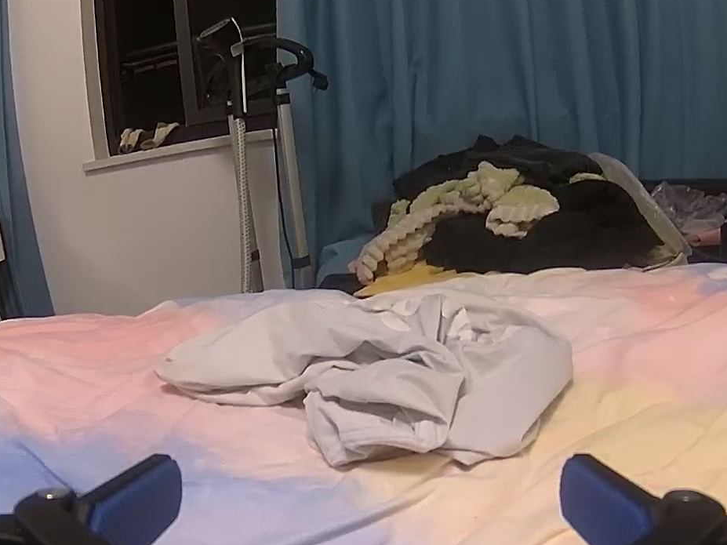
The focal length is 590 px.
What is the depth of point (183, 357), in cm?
52.7
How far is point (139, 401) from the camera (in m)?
0.512
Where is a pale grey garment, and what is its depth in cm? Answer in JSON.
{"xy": [459, 374], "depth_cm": 44.9}
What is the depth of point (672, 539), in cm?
7.2
